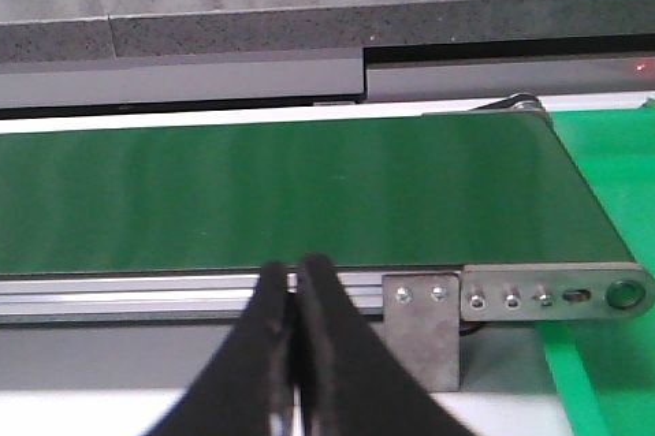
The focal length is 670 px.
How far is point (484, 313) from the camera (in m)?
0.296
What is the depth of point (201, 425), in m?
0.068
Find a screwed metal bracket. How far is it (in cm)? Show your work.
Pixel: (420, 302)
Edge pixels: (386, 332), (458, 332)
Span in the image = 458 − 386 = 72 px
Real span ≈ 3.2 cm
Depth = focal length × real span / span in the image = 670 × 3.2 / 72 = 29.8 cm
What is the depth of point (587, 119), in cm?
49.5
